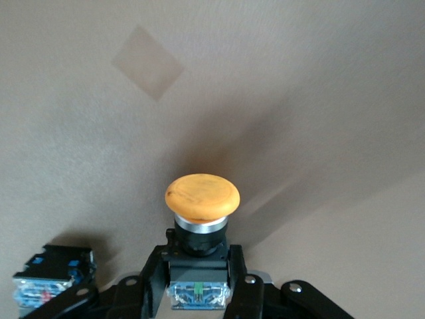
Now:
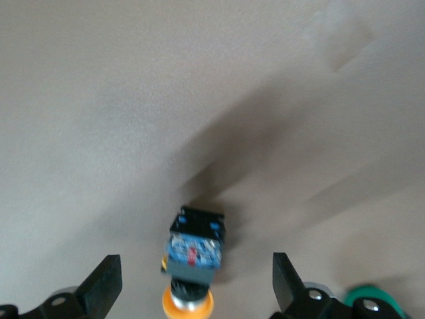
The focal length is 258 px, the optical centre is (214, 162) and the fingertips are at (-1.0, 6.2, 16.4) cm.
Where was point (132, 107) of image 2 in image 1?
out of view
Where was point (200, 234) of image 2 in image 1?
[52, 276]
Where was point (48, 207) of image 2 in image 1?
out of view
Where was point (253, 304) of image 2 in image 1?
out of view
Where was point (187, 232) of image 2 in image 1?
[38, 276]
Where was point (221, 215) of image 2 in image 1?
[87, 249]
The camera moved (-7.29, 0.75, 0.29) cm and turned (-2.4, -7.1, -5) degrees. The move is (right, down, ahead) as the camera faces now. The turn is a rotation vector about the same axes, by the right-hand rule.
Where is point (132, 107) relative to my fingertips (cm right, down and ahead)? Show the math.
Same point in image 1: out of view, so can't triangulate
Depth by eye ≈ 15.8 cm
Right of the camera = (x - centre x) * depth / focal length = (132 - 214) * 15.8 / 258 = -5.0 cm
Down from the camera = (y - centre y) * depth / focal length = (107 - 162) * 15.8 / 258 = -3.4 cm
Offset = (right, down, depth) - fingertips = (-5.0, -3.4, 15.8) - (-1.0, 6.2, 16.4) = (-4.0, -9.6, -0.6) cm
Between the fingers? no
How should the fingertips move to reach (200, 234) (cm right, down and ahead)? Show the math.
Same point in image 1: (52, 276)
Lens distortion: small
Corrected for the turn = (52, 276) rotated by (2.4, 7.1, 5) degrees = (88, 244)
Disparity in x = 88 - 200 = -112 px
Pixels from centre = 88 - 214 = -126 px
Depth = (focal length * move right - pixels from centre * move ahead) / disparity = (258 * (-7.29) - (-126) * 0.29) / (-112) = (-1880.82 - (-36.54)) / (-112) = -1844.28 / (-112) = 16.5 cm
Right of the camera = (x - centre x) * depth / focal length = (200 - 214) * 16.5 / 258 = -0.9 cm
Down from the camera = (y - centre y) * depth / focal length = (234 - 162) * 16.5 / 258 = 4.6 cm
Offset = (right, down, depth) - fingertips = (-0.9, 4.6, 16.5) - (-1.0, 6.2, 16.4) = (0.1, -1.6, 0.1) cm
Between the fingers? maybe
